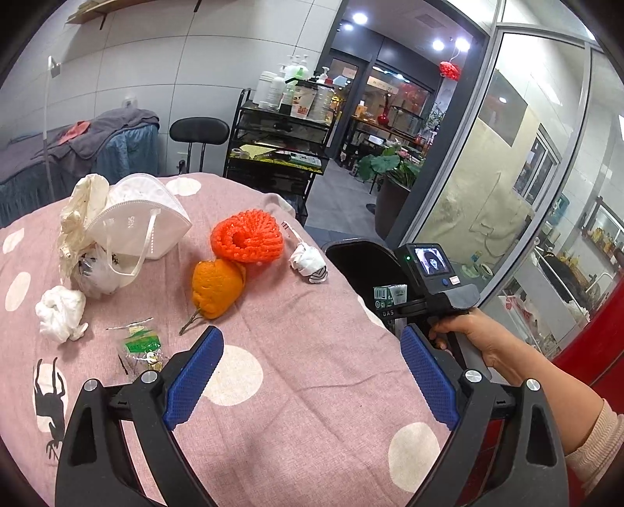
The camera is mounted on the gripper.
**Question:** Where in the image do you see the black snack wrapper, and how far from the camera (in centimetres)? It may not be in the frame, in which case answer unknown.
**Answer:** unknown

